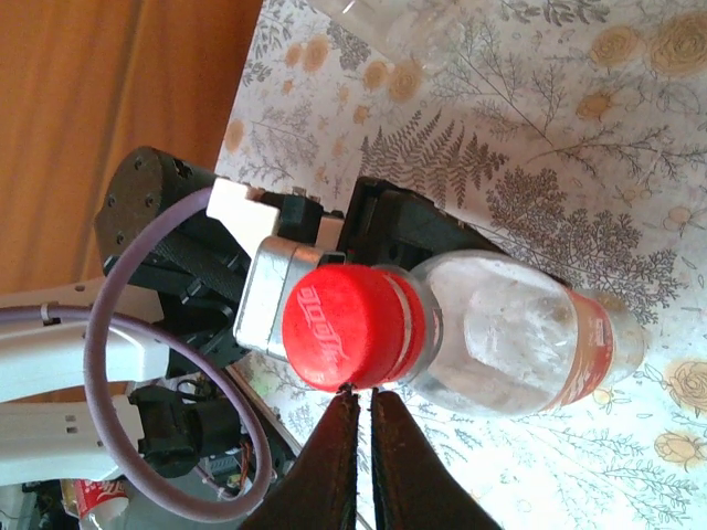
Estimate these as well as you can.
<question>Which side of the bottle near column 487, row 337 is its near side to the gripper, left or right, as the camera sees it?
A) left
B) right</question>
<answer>A</answer>
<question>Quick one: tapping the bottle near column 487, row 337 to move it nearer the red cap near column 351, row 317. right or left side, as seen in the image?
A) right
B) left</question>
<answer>A</answer>
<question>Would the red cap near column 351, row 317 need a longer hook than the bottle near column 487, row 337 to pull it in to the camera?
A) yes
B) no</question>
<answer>B</answer>
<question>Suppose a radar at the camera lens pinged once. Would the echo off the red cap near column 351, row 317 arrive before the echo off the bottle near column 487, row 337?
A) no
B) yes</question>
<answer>B</answer>
